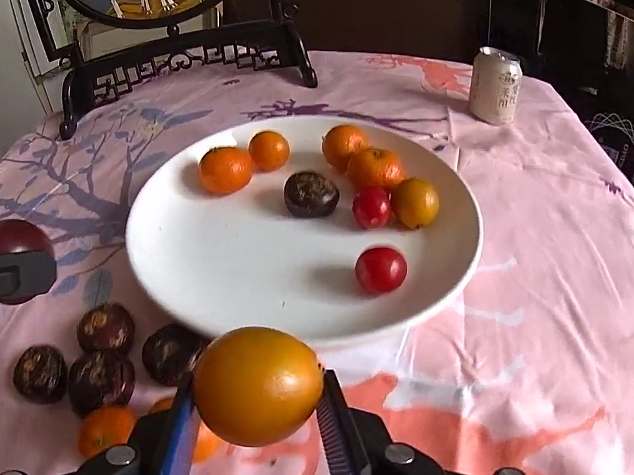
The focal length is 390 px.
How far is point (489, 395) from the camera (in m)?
0.18
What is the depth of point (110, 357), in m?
0.21
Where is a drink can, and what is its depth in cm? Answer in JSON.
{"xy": [496, 87], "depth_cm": 34.9}
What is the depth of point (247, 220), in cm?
29.5
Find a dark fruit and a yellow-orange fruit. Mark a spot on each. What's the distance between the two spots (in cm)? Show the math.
Dark fruit: pixel (311, 194), depth ≈ 27.5 cm
Yellow-orange fruit: pixel (258, 387), depth ≈ 10.1 cm
Offset across the image ≈ 10.1 cm
Depth offset = 27.5 - 10.1 = 17.4 cm
Total distance = √(offset across the image² + depth offset²) = √(10.1² + 17.4²) = 20.1 cm
